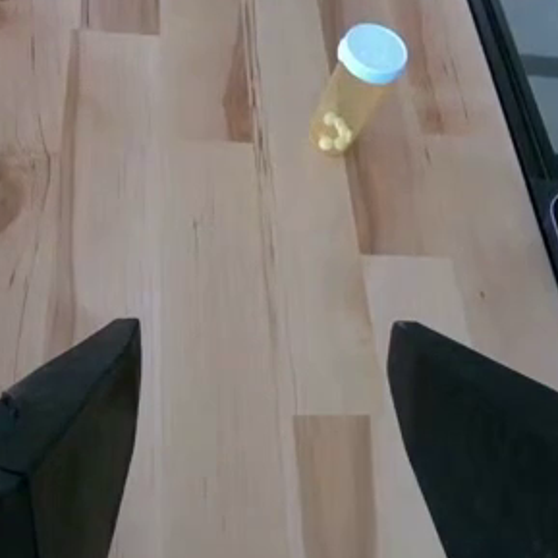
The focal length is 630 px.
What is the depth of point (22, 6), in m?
0.311
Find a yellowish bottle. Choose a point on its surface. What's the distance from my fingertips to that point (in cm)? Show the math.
Where the fingertips would meet: pixel (278, 352), depth ≈ 11.0 cm
Yellowish bottle: pixel (373, 53), depth ≈ 25.0 cm
Ahead = object depth − fingertip depth = 25.0 − 11.0 = 14.0 cm
Right of the fingertips ≈ 5.1 cm
Down from the fingertips ≈ -9.5 cm
Straight-line distance = √(ahead² + right² + down²) = √(14.0² + 5.1² + (-9.5)²) = 17.7 cm
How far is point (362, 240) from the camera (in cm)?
28.1
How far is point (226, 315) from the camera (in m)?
0.254
